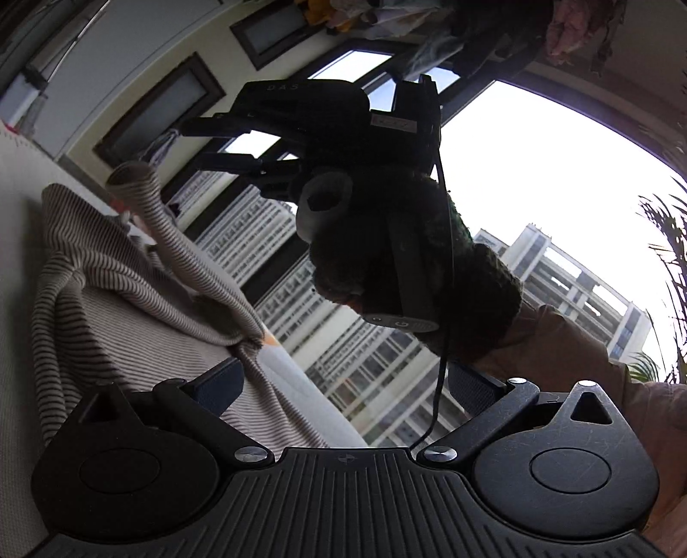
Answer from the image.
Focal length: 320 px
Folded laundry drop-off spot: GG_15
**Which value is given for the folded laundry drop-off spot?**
The value given for the folded laundry drop-off spot is GG_15.

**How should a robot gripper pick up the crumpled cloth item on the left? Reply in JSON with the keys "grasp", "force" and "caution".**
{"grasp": "pinch a raised fold or edge", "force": "gentle but firm", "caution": "lift slowly so the fabric does not snag or drag"}

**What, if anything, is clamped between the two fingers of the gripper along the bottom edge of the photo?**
Nothing appears to be clamped between them; the two fingers are spread apart.

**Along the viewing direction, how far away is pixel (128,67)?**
1.32 metres

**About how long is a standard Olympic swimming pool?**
A standard Olympic swimming pool is 50 metres long.

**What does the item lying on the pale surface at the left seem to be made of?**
It seems to be made of soft, flexible fabric.

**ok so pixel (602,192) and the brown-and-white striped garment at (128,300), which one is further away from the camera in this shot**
pixel (602,192)

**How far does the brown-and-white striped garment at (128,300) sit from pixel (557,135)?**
1.89 metres

